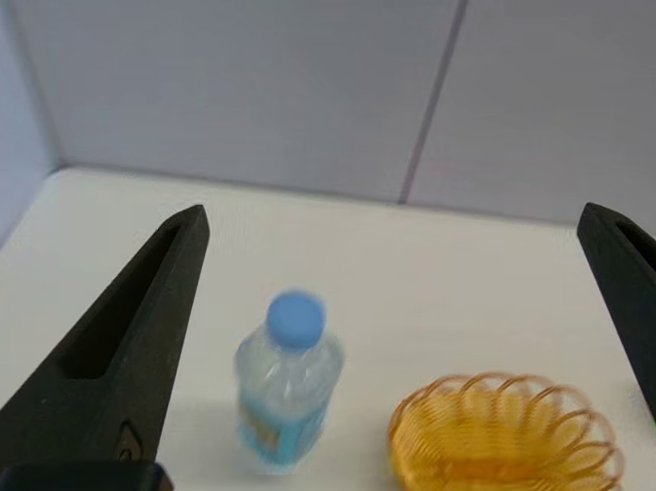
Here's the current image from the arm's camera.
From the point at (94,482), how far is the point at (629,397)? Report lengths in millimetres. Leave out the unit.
535
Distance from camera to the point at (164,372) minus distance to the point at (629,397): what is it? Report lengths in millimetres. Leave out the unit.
-375
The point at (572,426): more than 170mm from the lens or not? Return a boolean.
true
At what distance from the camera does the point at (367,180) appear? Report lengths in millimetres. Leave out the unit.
598
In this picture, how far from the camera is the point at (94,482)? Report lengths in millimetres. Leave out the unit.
59
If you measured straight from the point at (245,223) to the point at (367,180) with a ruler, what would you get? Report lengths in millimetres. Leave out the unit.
153
